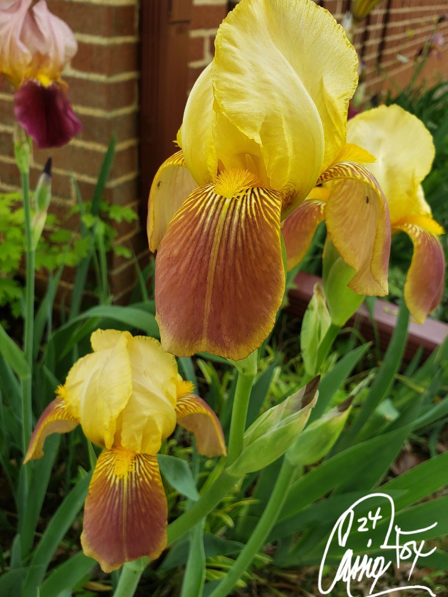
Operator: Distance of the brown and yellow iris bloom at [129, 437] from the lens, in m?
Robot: 0.457 meters.
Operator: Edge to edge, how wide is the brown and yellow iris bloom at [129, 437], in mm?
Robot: Around 128 millimeters across.
